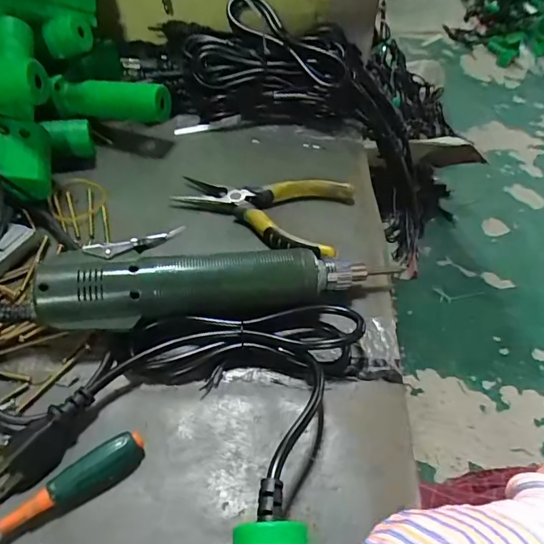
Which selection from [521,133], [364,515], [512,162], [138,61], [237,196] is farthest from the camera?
[521,133]

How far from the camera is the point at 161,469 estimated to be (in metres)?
0.267

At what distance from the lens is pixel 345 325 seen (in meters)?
0.331

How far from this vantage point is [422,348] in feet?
4.000

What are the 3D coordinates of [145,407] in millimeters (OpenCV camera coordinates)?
(-78, 83, 290)

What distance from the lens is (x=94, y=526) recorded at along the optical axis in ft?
0.805

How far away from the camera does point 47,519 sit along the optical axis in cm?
24.5

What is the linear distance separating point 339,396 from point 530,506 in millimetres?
123

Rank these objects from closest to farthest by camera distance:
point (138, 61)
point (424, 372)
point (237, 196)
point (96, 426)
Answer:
1. point (96, 426)
2. point (237, 196)
3. point (138, 61)
4. point (424, 372)

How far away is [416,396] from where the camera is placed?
114.9 centimetres

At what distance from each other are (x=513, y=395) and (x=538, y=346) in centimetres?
18.0

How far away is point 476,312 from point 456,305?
2.18 inches

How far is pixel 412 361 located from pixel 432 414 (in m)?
0.141

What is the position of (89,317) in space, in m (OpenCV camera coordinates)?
(-0.114, 0.029, 0.297)

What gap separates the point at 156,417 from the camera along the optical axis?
286 millimetres

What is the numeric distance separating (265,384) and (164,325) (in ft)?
0.250

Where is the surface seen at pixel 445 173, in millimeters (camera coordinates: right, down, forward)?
(588, -333, 1595)

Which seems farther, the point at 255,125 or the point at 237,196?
the point at 255,125

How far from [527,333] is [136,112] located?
46.91 inches

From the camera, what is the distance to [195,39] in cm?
51.8

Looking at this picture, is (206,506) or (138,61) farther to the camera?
(138,61)

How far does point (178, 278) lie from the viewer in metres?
0.311

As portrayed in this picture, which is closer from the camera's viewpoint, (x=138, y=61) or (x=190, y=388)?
(x=190, y=388)
